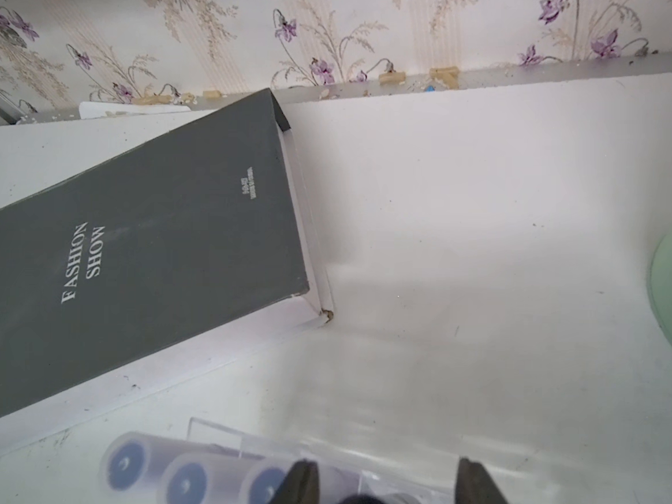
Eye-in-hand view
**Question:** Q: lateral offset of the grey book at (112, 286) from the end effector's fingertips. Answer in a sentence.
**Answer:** The side offset from the fingertips to the grey book at (112, 286) works out to 6.5 in left.

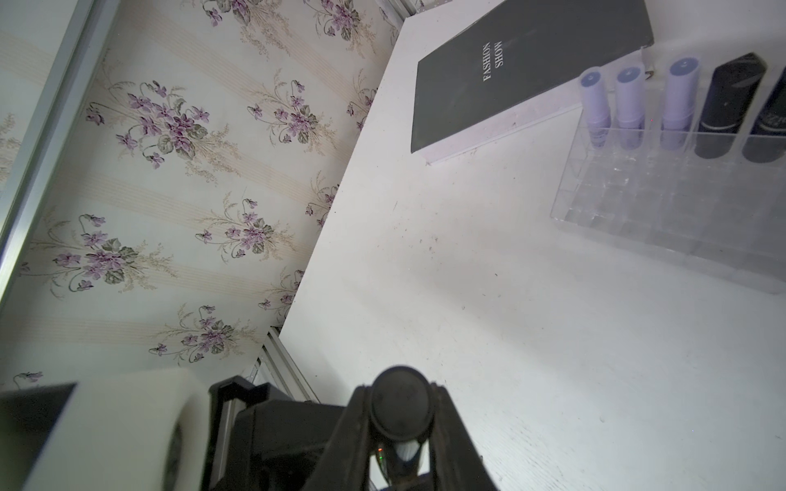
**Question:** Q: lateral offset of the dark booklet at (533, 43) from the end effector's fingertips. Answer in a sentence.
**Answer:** The side offset from the fingertips to the dark booklet at (533, 43) works out to 6.2 in right.

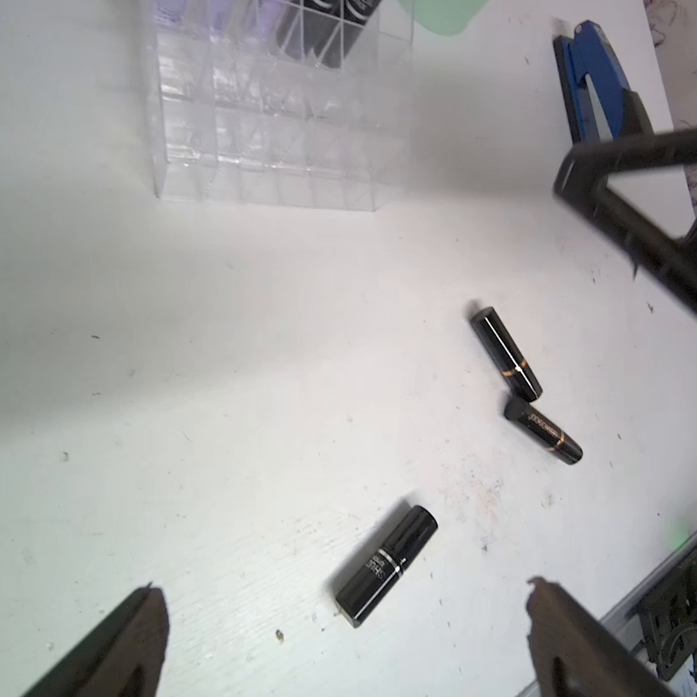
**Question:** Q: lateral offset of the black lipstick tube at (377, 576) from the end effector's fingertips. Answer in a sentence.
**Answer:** The side offset from the fingertips to the black lipstick tube at (377, 576) works out to 0.6 in right.

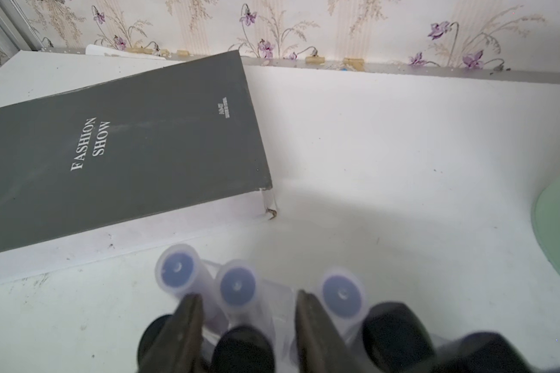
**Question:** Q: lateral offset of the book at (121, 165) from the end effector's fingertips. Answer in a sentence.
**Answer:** The side offset from the fingertips to the book at (121, 165) works out to 3.9 in left.

